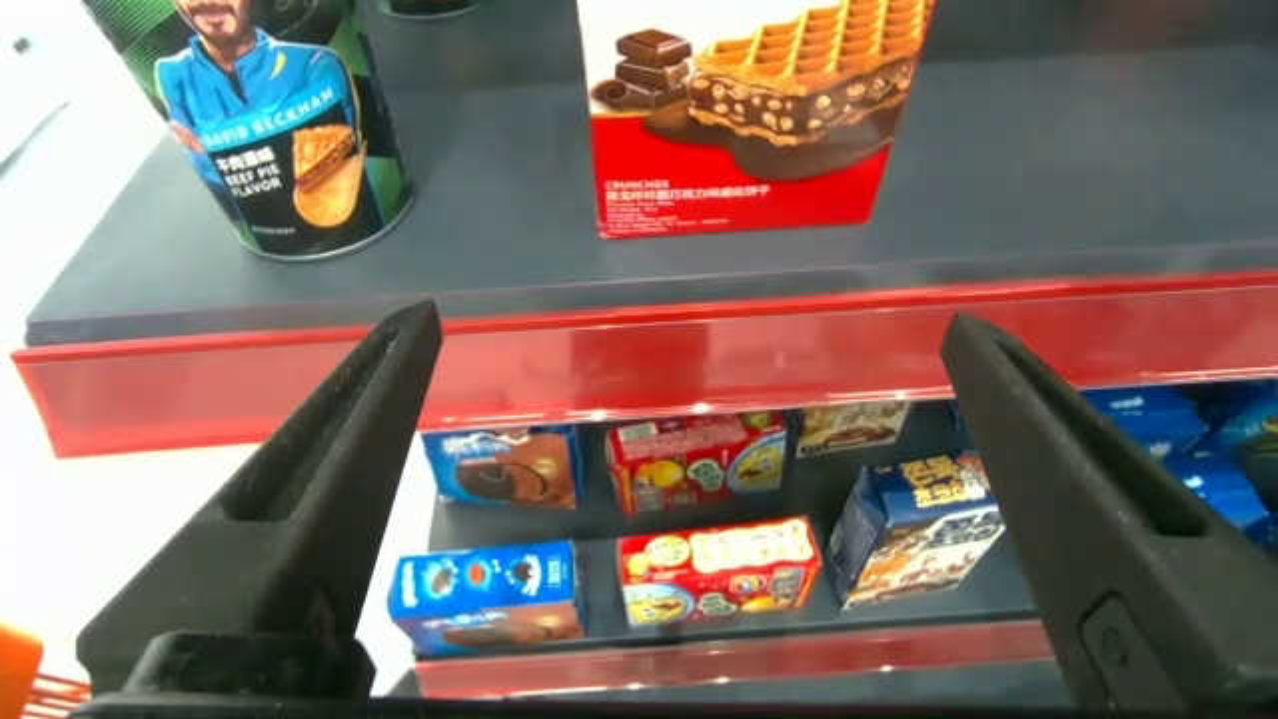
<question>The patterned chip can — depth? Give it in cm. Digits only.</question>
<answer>18.7</answer>
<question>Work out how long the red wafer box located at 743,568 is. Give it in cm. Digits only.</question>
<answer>14.7</answer>
